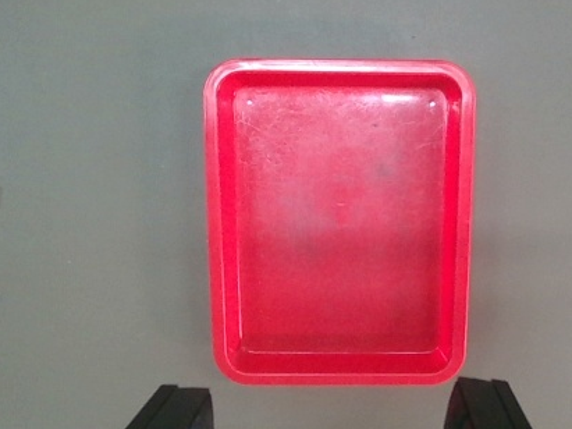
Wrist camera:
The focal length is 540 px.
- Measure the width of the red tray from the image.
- 26.3 cm
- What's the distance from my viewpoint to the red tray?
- 56.1 cm
